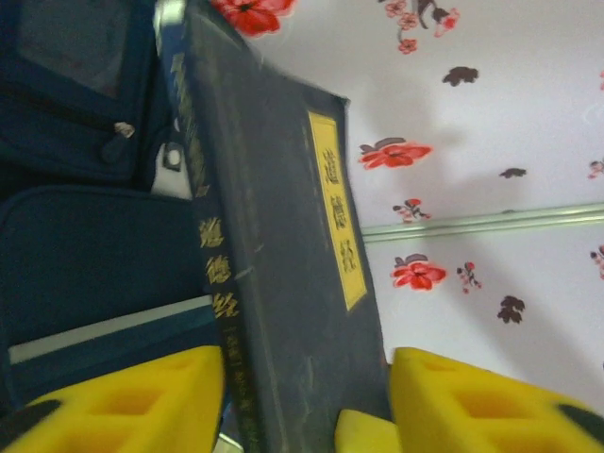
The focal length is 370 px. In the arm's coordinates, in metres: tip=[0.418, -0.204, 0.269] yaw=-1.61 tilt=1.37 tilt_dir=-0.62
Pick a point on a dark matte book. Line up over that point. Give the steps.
Dark matte book: pixel (275, 265)
Where the gripper would land: (271, 343)
Error right in the image ≈ 0.002 m
Error up in the image ≈ 0.023 m
Image right, in the arm's axes = (cos(yaw), sin(yaw)) = (cos(-1.61), sin(-1.61)) = (-0.039, -0.999)
Image up, in the arm's axes = (-sin(yaw), cos(yaw)) = (0.999, -0.039)
Move = error right × image right + error up × image up = 0.002 × (-0.039, -0.999) + 0.023 × (0.999, -0.039) = (0.023, -0.003) m
Target = tip + move = (0.418, -0.204) + (0.023, -0.003) = (0.441, -0.207) m
Distance to move = √(0.023² + (-0.003)²) = 0.023 m
Already lined up (within 0.02 m)? 0.023 ≥ 0.02, so no
